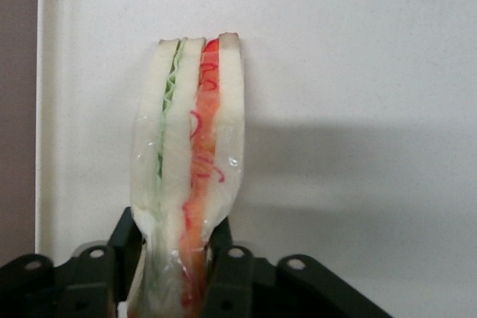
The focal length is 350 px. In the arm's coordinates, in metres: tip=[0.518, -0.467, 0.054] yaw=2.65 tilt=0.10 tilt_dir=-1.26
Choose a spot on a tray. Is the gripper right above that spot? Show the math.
Tray: at (362, 28)
Going straight down, the gripper lands at: (177, 225)
Error right in the image: about 0.100 m
Error up in the image: about 0.097 m
Image right, in the arm's axes = (cos(yaw), sin(yaw)) = (cos(2.65), sin(2.65)) = (-0.882, 0.472)
Image up, in the arm's axes = (-sin(yaw), cos(yaw)) = (-0.472, -0.882)
Move = error right * image right + error up * image up = 0.100 * (-0.882, 0.472) + 0.097 * (-0.472, -0.882) = (-0.134, -0.038) m
Goal = tip + move = (0.518, -0.467) + (-0.134, -0.038) = (0.384, -0.505) m
Length of the move = sqrt((-0.134)^2 + (-0.038)^2) = 0.139 m
Lined up (within 0.02 m)? 0.139 >= 0.02, so no
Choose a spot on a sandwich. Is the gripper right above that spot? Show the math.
Sandwich: at (187, 163)
Going straight down, the gripper lands at: (177, 225)
Error right in the image: about 0.008 m
Error up in the image: about 0.036 m
Image right, in the arm's axes = (cos(yaw), sin(yaw)) = (cos(2.65), sin(2.65)) = (-0.882, 0.472)
Image up, in the arm's axes = (-sin(yaw), cos(yaw)) = (-0.472, -0.882)
Move = error right * image right + error up * image up = 0.008 * (-0.882, 0.472) + 0.036 * (-0.472, -0.882) = (-0.024, -0.028) m
Goal = tip + move = (0.518, -0.467) + (-0.024, -0.028) = (0.494, -0.495) m
Length of the move = sqrt((-0.024)^2 + (-0.028)^2) = 0.037 m
Lined up (within 0.02 m)? 0.037 >= 0.02, so no
